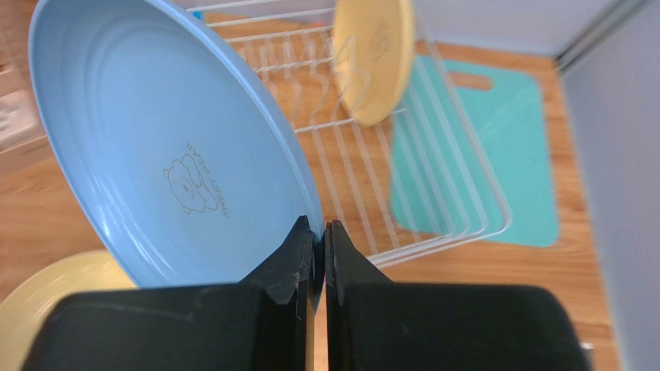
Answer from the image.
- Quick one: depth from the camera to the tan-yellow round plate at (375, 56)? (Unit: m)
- 0.431 meters
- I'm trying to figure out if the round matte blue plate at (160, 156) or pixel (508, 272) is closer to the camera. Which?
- the round matte blue plate at (160, 156)
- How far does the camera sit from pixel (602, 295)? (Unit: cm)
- 48.0 centimeters
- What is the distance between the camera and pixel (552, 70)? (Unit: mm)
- 611 millimeters
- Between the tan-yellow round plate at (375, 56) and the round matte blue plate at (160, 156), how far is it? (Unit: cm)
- 32.3 centimeters
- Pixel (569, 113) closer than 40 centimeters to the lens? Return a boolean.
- false
